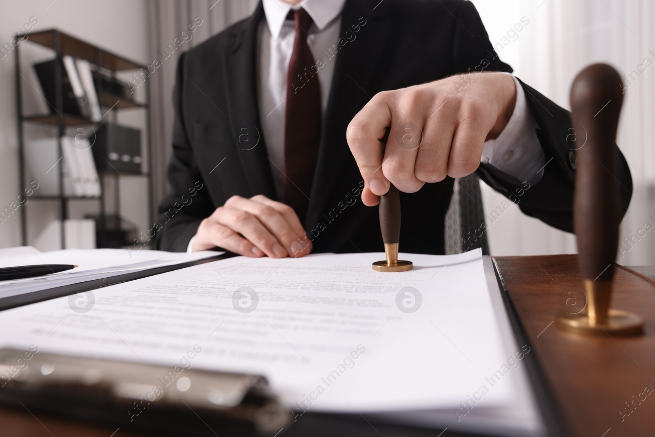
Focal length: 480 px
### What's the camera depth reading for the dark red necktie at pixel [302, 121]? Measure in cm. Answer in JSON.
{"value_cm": 72.8}

